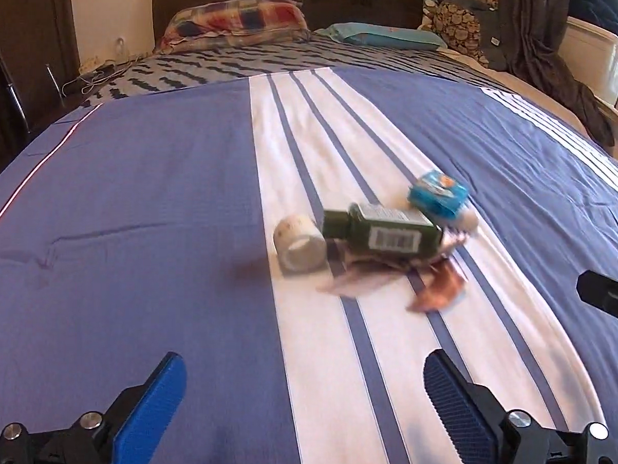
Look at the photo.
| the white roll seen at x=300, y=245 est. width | 3.3 cm |
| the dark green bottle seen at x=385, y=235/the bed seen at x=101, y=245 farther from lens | The bed |
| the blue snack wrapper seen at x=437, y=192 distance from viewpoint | 23.3 cm |
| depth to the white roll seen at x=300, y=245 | 20.8 cm |
